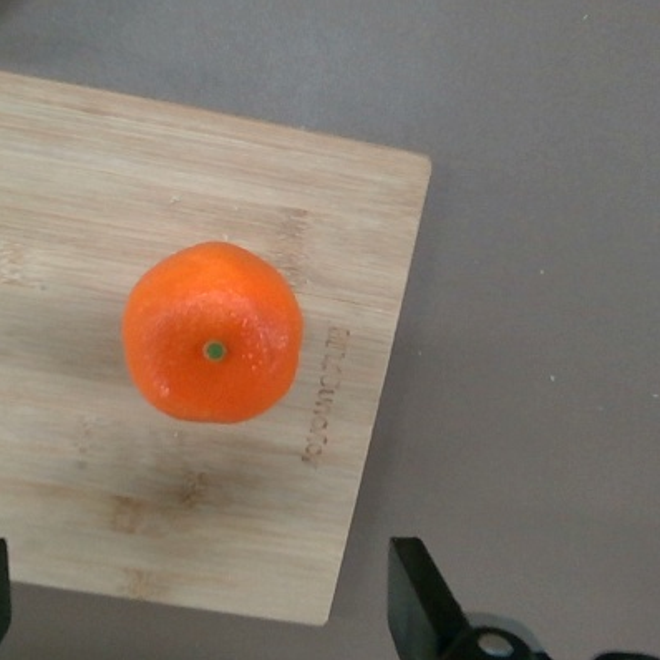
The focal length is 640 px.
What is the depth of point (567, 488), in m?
0.331
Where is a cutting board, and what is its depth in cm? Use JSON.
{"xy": [42, 193], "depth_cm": 28.5}
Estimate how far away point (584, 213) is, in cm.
30.8
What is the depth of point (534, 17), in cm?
29.3
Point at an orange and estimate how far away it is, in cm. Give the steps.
Location: (211, 325)
Edges: (213, 242), (213, 422)
Span in the image = 422 − 242 = 180 px
True span ≈ 7.1 cm
Distance = focal length × true span ÷ span in the image = 640 × 7.1 ÷ 180 = 25.2 cm
